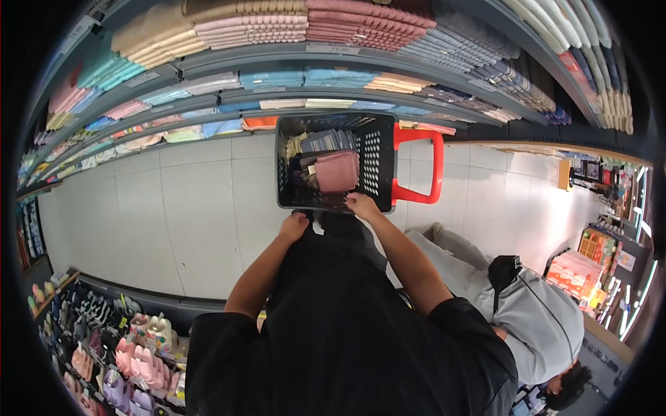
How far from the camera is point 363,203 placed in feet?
2.02

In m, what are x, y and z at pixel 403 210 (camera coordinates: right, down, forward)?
(0.485, -0.023, 1.631)

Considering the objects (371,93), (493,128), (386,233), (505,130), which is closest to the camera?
(386,233)

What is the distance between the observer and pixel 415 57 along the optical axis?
35.6 centimetres

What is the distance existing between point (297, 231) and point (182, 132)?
3.330ft

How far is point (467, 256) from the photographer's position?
46.84 inches

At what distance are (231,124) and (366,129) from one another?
2.401ft

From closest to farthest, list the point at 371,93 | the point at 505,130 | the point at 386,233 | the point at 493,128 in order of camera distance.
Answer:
the point at 386,233 → the point at 371,93 → the point at 505,130 → the point at 493,128

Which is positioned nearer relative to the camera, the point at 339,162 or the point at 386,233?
the point at 386,233

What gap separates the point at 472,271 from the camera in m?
0.88

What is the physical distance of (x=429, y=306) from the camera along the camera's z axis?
32.1 centimetres

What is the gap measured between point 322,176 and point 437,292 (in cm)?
81.2

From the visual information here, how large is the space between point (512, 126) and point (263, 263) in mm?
1205

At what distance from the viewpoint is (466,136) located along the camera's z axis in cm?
113.7

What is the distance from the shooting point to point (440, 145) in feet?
1.79

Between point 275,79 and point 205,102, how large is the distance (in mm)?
267

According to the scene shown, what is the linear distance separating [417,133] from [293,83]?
41.8 cm

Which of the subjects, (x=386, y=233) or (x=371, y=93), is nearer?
(x=386, y=233)

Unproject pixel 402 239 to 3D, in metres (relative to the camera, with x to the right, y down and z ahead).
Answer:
(0.144, 0.062, 0.486)

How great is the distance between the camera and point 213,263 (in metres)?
1.45

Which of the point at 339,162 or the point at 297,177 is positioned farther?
the point at 297,177

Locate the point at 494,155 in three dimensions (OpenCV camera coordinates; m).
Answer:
(1.655, -0.625, 1.815)

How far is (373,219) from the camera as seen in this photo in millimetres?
564
